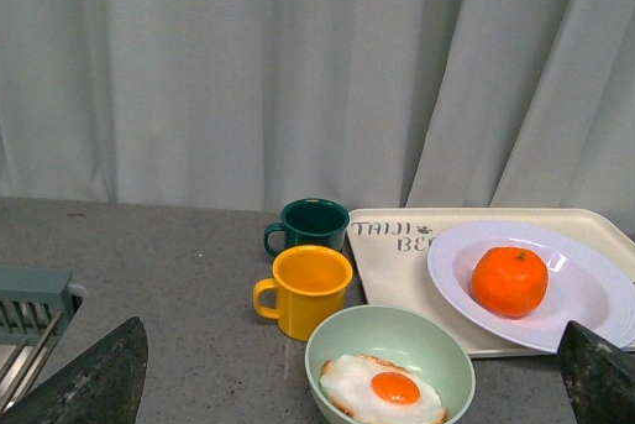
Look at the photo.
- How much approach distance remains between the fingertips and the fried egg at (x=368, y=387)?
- 22.2 cm from the fingertips.
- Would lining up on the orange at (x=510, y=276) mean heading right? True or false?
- true
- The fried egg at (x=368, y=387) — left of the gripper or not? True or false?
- false
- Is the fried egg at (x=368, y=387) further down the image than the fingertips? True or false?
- True.
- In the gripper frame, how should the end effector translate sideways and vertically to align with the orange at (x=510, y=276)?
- To center the orange at (x=510, y=276) on the tool axis, the gripper moves 20.2 cm right and 21.0 cm down.
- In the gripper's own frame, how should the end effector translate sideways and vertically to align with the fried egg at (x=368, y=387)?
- It's 4.6 cm right and 24.5 cm down in the gripper's frame.
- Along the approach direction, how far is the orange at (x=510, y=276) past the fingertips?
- That'd be 33.9 cm.
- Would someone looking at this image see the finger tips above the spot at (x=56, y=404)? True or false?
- True.
